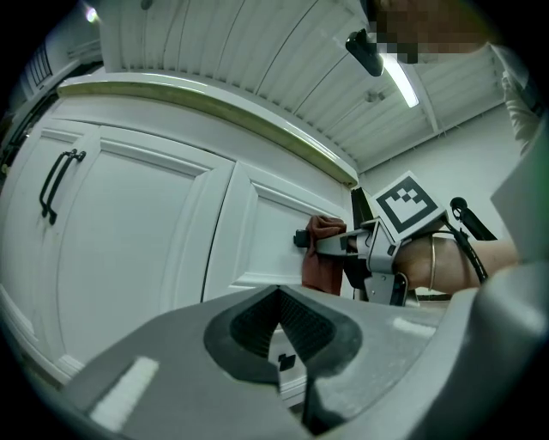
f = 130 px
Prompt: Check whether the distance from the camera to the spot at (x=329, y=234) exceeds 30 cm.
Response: Nope

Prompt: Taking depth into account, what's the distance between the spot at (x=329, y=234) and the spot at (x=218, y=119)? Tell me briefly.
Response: 30.5 cm or so.

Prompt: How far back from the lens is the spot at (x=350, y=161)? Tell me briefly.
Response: 247.7 cm from the camera.

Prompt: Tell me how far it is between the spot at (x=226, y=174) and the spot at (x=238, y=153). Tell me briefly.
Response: Around 5.4 cm, point to point.

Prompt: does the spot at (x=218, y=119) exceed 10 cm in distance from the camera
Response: Yep

